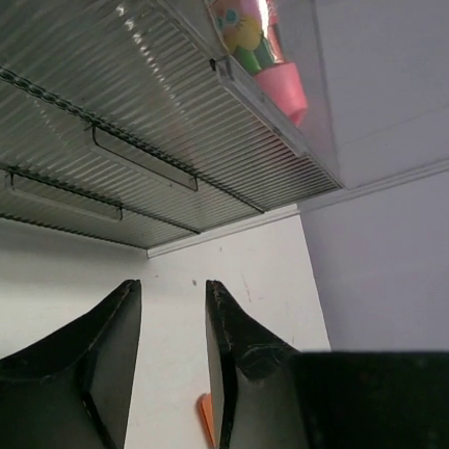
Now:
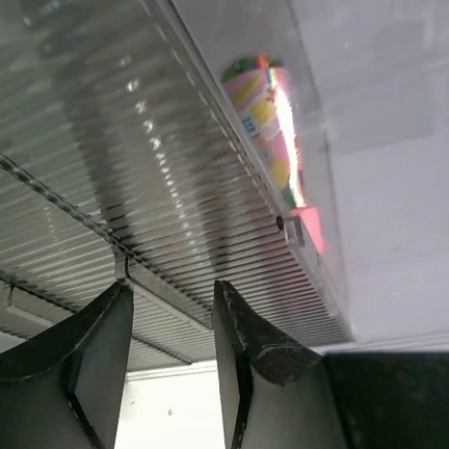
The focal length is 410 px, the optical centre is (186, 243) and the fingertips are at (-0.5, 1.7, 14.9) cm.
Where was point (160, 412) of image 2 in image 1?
[182, 283]
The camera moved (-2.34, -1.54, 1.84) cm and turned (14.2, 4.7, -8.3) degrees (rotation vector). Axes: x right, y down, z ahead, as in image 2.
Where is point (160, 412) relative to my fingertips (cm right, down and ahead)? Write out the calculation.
Same point in image 1: (182, 283)
Lens distortion: small
With the camera's turn undone = (182, 283) rotated by (-14.2, -4.7, 8.3) degrees = (133, 387)
Shift in x = 133 − 160 = -27 px
Pixels from centre = 133 − 186 = -53 px
Depth = (focal length × move right − pixels from centre × move ahead) / shift = (410 × (-2.34) − (-53) × 1.84) / (-27) = (-959.4 − (-97.52)) / (-27) = -861.88 / (-27) = 31.9 cm
Right of the camera ≈ -2.0 cm
Down from the camera ≈ 13.3 cm
Offset = (right, down, depth) − fingertips = (-2.0, 13.3, 31.9) − (-0.5, 1.7, 14.9) = (-1.5, 11.6, 17.0) cm
Between the fingers? no
